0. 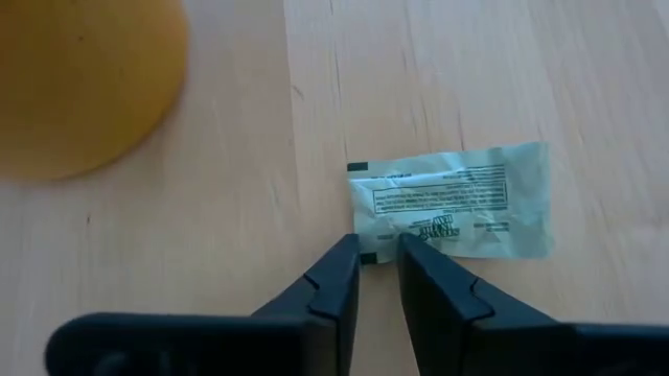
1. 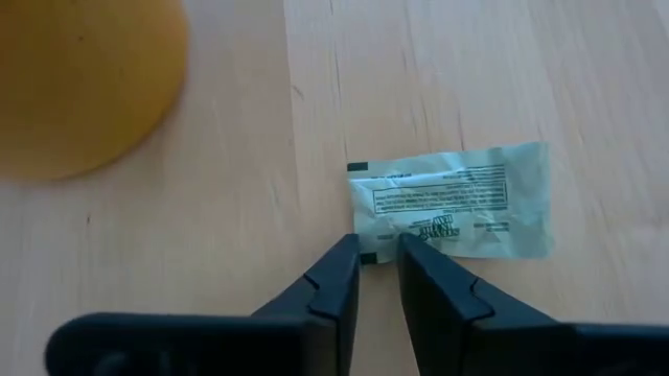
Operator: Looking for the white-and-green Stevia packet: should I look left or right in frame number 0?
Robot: right
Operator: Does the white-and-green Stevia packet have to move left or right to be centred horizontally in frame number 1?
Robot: left
